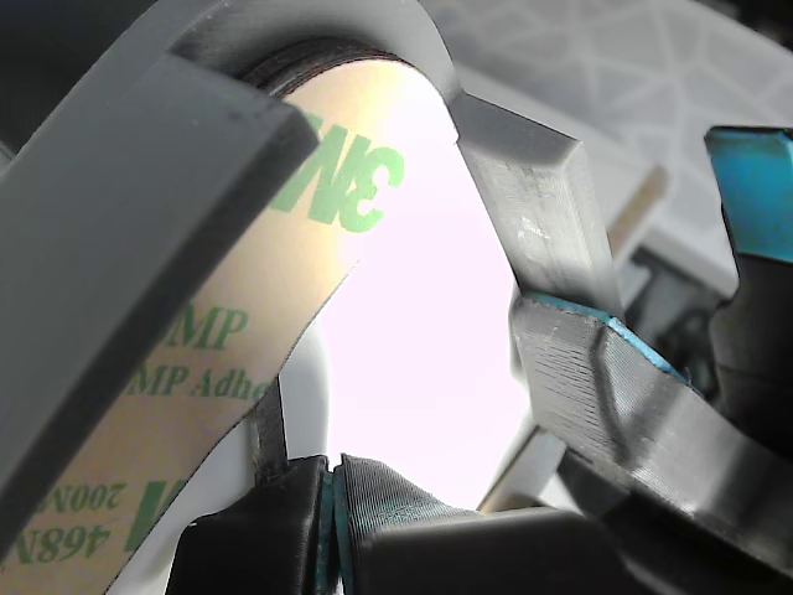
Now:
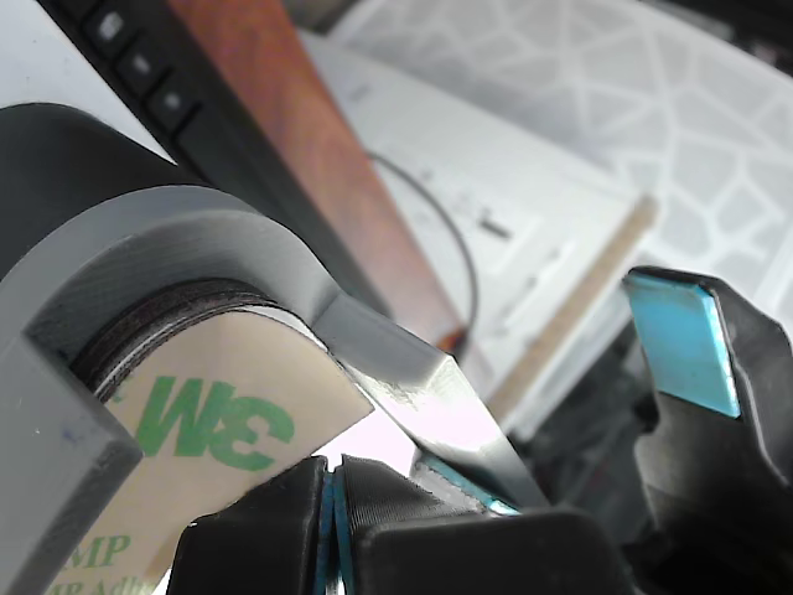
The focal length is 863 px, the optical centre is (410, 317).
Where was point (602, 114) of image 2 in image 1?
[612, 89]
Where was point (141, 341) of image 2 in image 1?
[295, 73]
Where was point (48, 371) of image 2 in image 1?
[206, 72]
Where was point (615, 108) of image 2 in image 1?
[624, 83]
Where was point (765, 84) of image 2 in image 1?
[773, 62]
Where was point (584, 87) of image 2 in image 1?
[593, 62]
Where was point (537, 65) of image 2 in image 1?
[547, 40]
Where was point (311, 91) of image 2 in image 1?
hidden
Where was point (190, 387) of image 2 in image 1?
[334, 135]
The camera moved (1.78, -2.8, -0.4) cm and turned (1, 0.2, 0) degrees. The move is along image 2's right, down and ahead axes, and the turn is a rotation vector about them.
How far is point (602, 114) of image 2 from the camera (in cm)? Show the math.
Same point in image 1: (612, 89)
Lens distortion: too large to triangulate
Depth by eye ≈ 201.5 cm
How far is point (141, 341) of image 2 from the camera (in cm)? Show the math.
Same point in image 1: (295, 73)
Lens distortion: too large to triangulate
Depth by eye ≈ 9.5 cm
